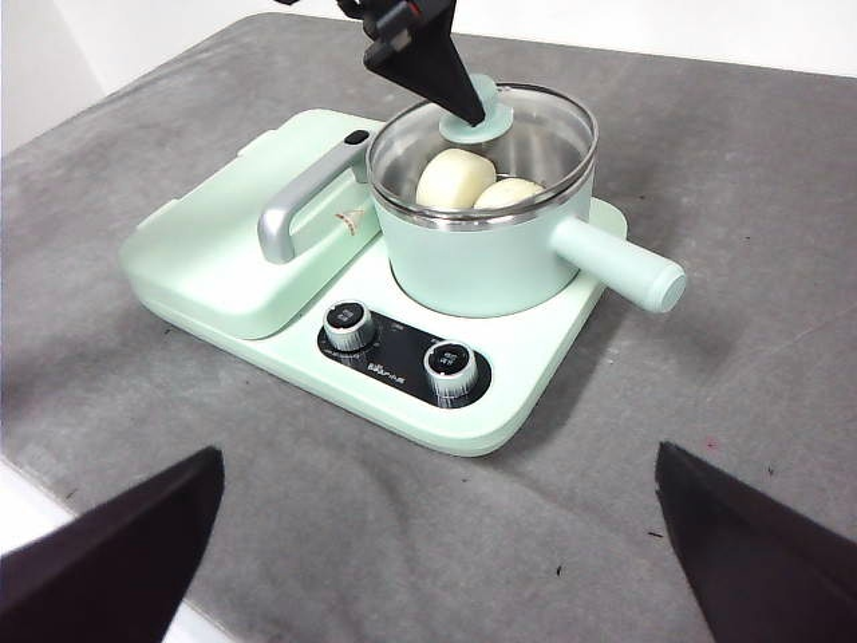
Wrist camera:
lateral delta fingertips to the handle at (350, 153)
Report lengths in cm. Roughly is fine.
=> Left by 7 centimetres
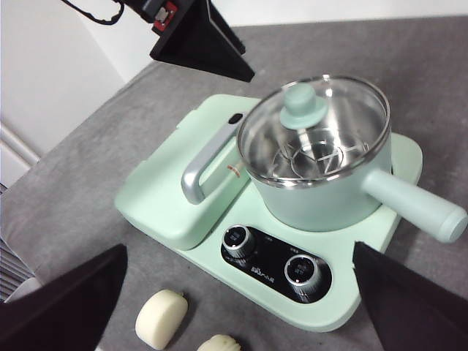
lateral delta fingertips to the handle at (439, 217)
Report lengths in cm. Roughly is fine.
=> Right by 15 centimetres
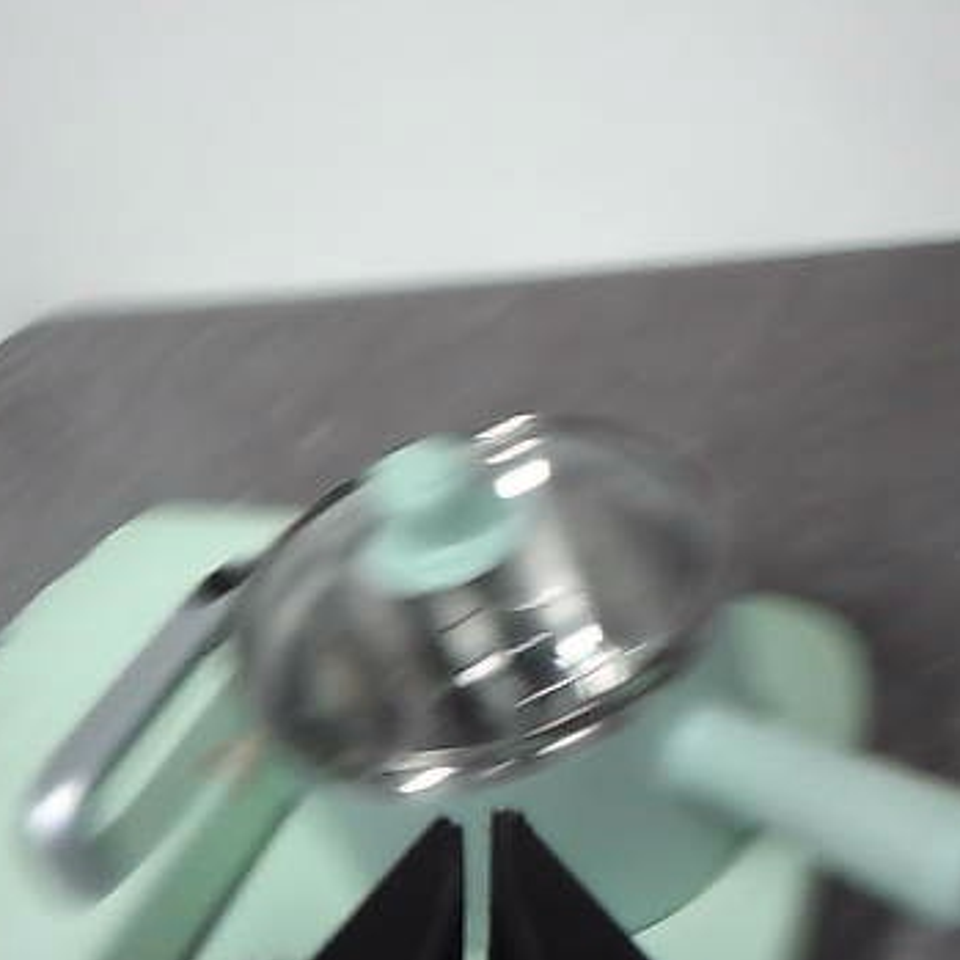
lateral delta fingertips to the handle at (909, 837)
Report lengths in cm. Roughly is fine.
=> Right by 10 centimetres
